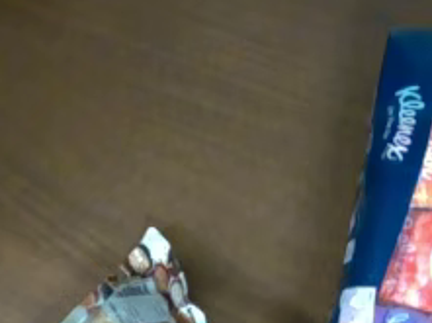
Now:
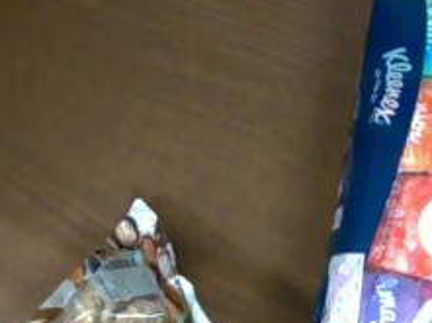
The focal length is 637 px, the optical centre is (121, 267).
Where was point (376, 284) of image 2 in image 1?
[387, 318]
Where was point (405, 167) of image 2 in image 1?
[417, 202]
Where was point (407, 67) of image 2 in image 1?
[420, 105]
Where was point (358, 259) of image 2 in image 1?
[370, 292]
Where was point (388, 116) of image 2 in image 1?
[400, 152]
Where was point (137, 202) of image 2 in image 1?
[151, 231]
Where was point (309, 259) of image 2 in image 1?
[321, 290]
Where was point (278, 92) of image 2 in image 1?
[292, 126]
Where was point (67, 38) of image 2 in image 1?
[85, 68]
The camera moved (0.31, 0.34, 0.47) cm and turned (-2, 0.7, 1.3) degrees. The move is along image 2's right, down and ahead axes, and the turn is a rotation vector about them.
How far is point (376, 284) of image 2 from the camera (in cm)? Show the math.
Same point in image 1: (387, 318)
Lens distortion: small
With the camera's turn undone = (387, 318) rotated by (2, -0.7, -1.3) degrees = (378, 290)
Disparity in y = 290 − 284 = 6 px, too small to triangulate
Depth ≈ 32.8 cm
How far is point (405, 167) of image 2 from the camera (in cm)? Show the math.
Same point in image 1: (417, 202)
Lens distortion: small
With the camera's turn undone = (417, 202) rotated by (2, -0.7, -1.3) degrees = (407, 173)
Disparity in y = 173 − 167 = 6 px, too small to triangulate
Depth ≈ 33.3 cm
